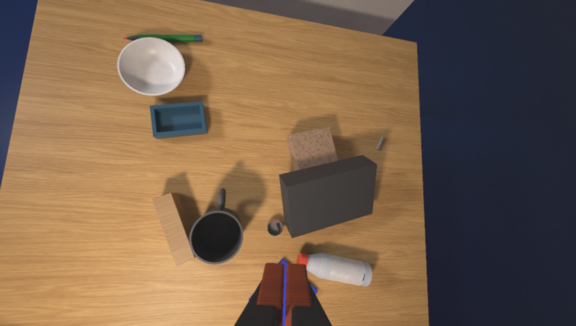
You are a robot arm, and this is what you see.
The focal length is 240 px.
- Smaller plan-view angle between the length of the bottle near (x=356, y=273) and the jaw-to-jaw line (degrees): 12
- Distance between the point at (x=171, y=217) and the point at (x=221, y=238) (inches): 4.0
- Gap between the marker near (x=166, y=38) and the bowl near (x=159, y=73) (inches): 0.7
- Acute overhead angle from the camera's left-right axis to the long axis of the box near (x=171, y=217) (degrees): 68
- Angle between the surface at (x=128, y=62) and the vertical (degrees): 39
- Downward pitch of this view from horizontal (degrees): 76
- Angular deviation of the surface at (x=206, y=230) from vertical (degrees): 90
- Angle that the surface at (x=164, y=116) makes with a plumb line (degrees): 90
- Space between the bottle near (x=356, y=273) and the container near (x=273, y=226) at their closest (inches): 2.1
